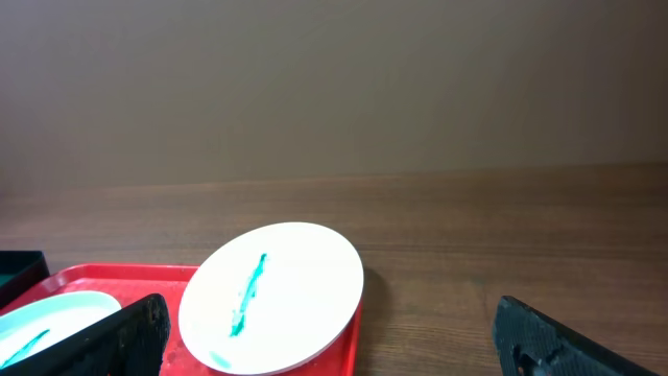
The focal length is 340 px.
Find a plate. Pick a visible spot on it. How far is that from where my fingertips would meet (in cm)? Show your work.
Where the fingertips would meet: pixel (330, 311), depth ≈ 9.5 cm
Plate: pixel (272, 296), depth ≈ 34.8 cm
Forward = object depth − fingertip depth = 34.8 − 9.5 = 25.3 cm
Right of the fingertips ≈ -5.9 cm
Down from the fingertips ≈ 7.8 cm
Distance = √(forward² + right² + down²) = √(25.3² + (-5.9)² + 7.8²) = 27.1 cm
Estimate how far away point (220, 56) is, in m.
0.58
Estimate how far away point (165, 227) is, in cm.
54.2
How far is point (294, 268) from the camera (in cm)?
37.6
